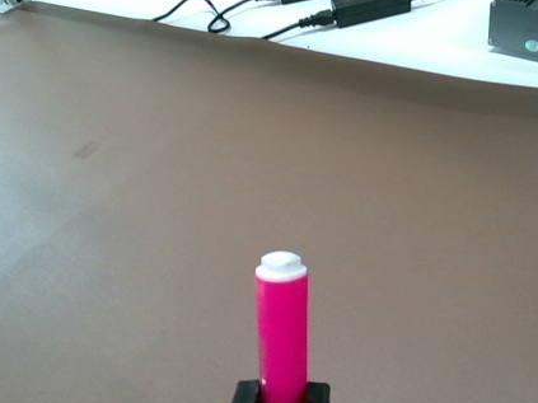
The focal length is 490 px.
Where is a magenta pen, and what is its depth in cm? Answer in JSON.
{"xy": [280, 273], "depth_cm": 13.6}
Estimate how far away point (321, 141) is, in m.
0.509
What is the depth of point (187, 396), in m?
0.334
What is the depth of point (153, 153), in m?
0.553
